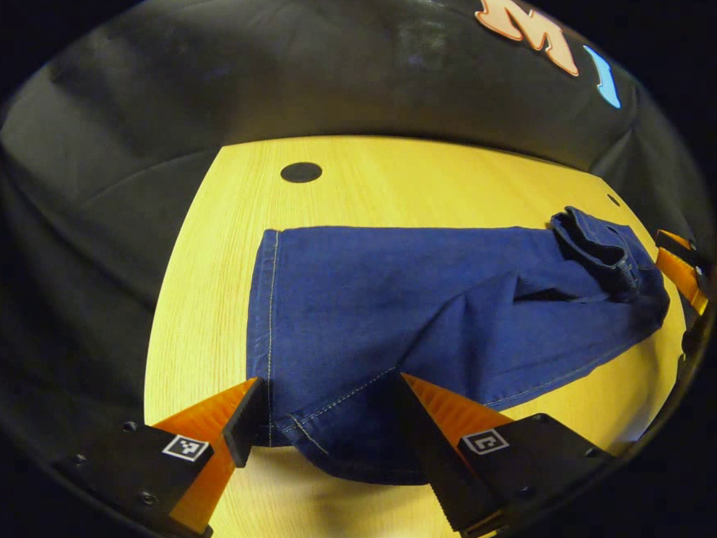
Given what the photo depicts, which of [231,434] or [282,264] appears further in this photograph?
[282,264]

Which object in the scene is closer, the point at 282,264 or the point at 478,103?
the point at 282,264

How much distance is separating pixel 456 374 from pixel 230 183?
331mm

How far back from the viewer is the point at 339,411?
13.6 centimetres

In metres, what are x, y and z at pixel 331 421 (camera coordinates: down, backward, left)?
(0.103, -0.131, 0.013)

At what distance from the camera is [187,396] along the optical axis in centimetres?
13.3

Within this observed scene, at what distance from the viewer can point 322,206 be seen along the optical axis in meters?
0.267

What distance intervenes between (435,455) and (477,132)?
546mm

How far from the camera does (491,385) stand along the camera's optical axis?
0.142 metres

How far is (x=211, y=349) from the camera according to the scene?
0.160 metres

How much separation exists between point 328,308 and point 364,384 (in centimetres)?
6.7

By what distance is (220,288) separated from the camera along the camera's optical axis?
193 mm

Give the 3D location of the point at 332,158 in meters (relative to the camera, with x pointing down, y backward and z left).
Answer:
(-0.177, -0.339, 0.033)

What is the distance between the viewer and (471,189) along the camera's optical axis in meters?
0.325

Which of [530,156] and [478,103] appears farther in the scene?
[530,156]

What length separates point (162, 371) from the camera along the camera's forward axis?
0.140 m

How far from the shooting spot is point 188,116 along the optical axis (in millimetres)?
275

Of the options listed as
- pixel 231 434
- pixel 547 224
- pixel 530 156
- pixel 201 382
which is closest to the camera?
pixel 231 434

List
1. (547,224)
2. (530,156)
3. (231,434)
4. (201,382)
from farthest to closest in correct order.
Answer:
(530,156) > (547,224) > (201,382) > (231,434)

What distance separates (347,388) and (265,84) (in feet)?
1.396

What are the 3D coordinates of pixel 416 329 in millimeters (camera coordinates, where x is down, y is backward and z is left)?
(48, -177, -42)

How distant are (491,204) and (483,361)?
9.71 inches

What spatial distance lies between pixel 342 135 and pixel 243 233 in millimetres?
292
